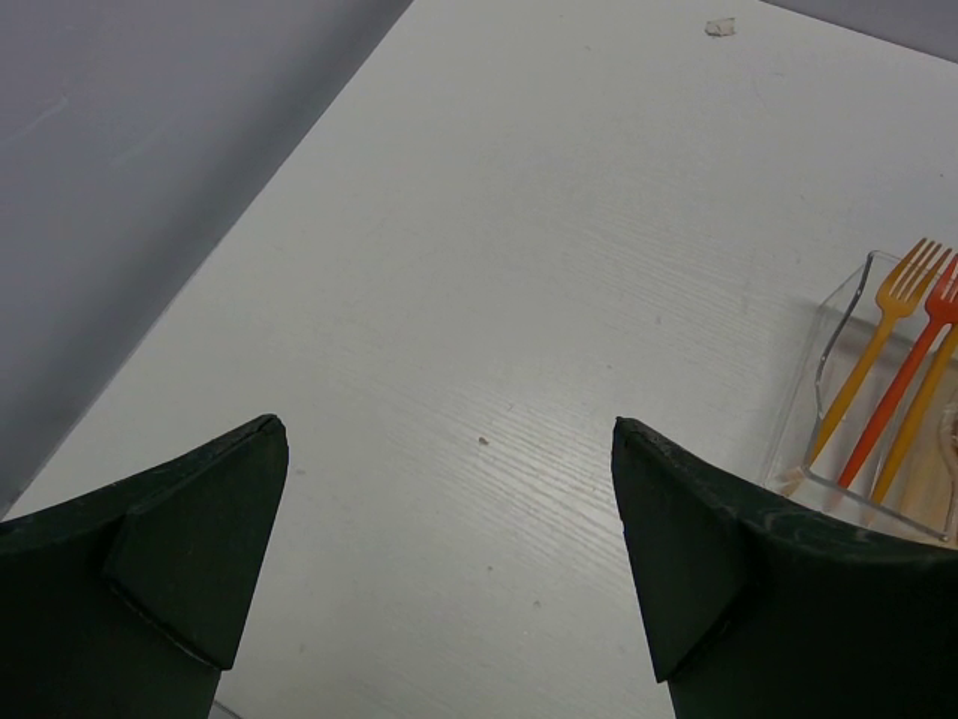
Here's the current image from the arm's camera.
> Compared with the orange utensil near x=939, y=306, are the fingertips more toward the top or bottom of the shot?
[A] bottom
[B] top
[A]
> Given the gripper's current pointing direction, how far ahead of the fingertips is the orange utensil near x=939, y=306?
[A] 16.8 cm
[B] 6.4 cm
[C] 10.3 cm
[A]
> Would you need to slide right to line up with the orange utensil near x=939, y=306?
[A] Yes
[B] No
[A]
